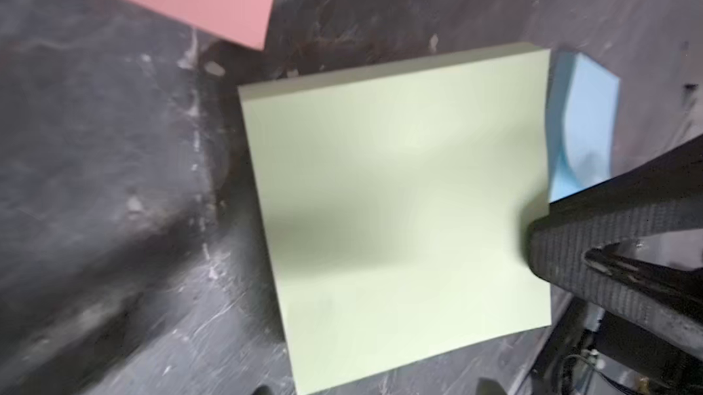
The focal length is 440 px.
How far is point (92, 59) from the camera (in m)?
0.080
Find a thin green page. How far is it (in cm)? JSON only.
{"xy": [400, 153], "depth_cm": 10.0}
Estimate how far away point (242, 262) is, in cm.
11.5
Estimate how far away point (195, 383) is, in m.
0.113
